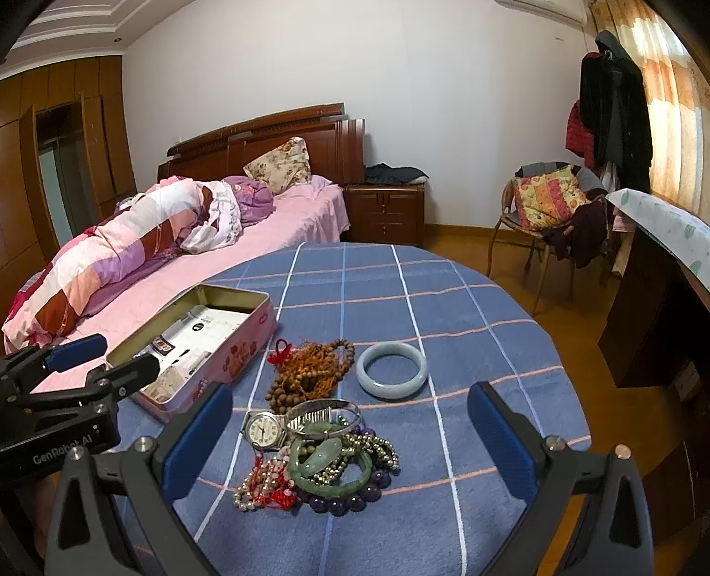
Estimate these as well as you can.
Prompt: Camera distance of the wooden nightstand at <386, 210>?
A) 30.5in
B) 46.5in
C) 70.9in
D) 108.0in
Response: C)

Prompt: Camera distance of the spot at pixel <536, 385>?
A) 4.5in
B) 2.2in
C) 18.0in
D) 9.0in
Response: D)

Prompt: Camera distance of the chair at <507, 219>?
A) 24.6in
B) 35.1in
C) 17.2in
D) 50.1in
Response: D)

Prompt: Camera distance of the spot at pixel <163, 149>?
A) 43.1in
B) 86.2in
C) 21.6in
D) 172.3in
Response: B)

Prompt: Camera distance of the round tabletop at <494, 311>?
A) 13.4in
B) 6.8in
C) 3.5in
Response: A)

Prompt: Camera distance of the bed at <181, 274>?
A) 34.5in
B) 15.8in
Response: A)

